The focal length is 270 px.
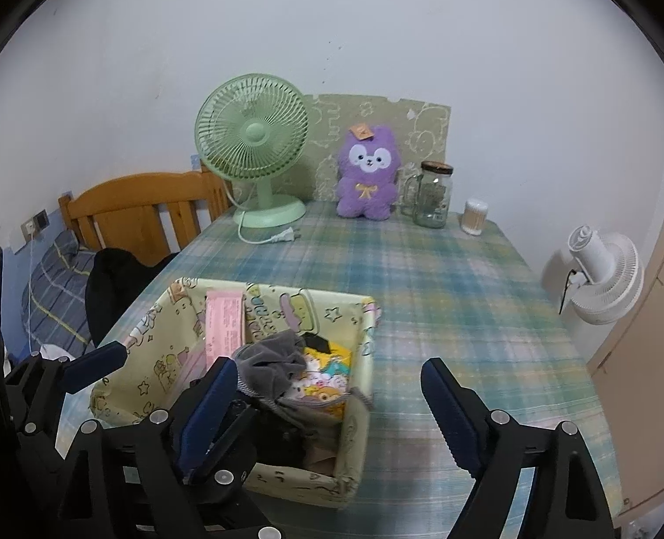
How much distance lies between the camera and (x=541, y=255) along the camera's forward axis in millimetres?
670

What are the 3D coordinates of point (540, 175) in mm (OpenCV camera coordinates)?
(571, -271, 547)

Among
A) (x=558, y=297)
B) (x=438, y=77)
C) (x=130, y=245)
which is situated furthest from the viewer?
(x=130, y=245)

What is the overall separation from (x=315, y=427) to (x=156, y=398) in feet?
0.48

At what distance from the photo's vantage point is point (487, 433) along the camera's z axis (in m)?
0.06

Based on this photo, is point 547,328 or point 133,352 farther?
point 547,328

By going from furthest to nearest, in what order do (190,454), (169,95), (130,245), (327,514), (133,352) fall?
(130,245), (169,95), (133,352), (327,514), (190,454)

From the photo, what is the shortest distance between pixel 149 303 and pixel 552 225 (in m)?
1.01

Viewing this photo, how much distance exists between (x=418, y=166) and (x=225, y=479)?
68.6 cm

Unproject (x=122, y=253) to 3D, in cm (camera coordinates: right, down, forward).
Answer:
(-67.7, -6.6, 68.3)

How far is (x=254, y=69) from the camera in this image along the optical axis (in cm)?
51.2

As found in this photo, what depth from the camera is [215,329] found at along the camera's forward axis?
0.737 feet

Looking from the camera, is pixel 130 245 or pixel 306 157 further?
pixel 130 245

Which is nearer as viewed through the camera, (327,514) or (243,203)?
(327,514)

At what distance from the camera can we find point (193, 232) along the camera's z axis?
765 mm

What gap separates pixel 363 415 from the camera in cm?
13.6

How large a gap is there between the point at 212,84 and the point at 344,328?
2.285 feet

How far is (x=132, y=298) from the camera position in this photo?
2.122 feet

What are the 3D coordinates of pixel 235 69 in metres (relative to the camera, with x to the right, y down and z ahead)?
(-0.239, -0.513, 0.513)

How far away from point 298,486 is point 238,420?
0.05m

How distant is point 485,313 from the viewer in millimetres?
343

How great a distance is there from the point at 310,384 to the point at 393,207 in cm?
54.3

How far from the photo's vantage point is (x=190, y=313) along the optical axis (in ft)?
0.82
